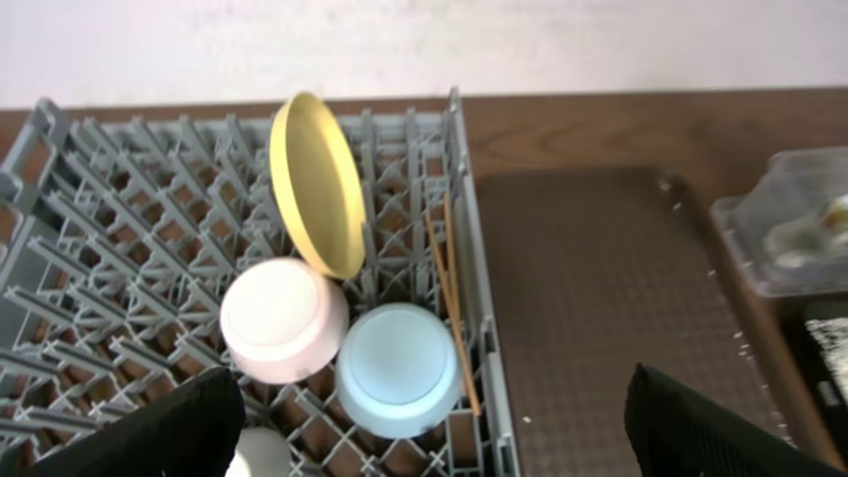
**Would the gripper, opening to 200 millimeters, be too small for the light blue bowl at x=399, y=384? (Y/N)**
N

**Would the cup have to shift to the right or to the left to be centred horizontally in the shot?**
right

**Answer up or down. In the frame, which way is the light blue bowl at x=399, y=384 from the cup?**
down

